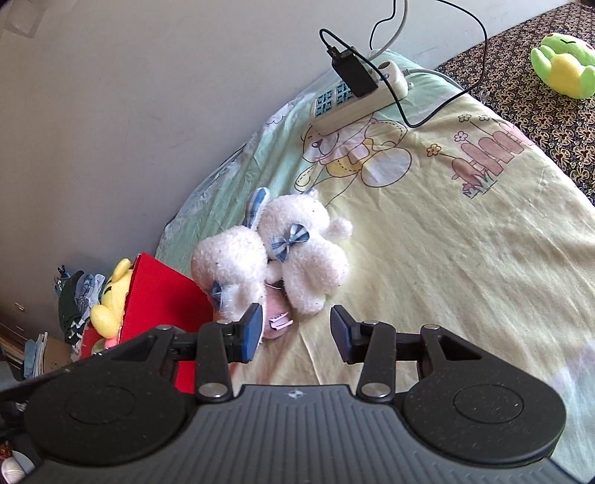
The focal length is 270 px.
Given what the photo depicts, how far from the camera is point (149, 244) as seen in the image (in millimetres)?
868

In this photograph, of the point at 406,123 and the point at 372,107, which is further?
the point at 372,107

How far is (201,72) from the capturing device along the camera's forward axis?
1.695ft

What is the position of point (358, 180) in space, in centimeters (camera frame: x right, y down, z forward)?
(7.5, -7.4, 32.4)

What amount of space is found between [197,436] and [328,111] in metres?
0.436

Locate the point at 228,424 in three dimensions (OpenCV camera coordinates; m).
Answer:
(-0.013, 0.036, 0.044)

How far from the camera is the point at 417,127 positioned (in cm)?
29.9

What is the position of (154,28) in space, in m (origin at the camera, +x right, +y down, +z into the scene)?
(-0.311, -0.467, 0.413)

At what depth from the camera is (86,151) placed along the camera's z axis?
0.588 metres

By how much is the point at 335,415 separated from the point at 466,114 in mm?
333

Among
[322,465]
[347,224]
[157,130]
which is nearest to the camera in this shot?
[322,465]

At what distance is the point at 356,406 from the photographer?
0.050m

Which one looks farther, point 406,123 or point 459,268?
point 406,123

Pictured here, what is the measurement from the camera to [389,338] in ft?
0.268

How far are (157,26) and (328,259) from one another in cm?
61.2

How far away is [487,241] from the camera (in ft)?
0.601

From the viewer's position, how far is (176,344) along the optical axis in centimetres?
8.1

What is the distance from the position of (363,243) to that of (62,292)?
1.068 m

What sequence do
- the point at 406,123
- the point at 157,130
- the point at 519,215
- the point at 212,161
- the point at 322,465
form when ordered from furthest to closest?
the point at 212,161, the point at 157,130, the point at 406,123, the point at 519,215, the point at 322,465

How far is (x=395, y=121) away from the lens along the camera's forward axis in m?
0.330

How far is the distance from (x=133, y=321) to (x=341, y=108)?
0.402m

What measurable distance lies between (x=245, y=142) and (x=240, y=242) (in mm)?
488
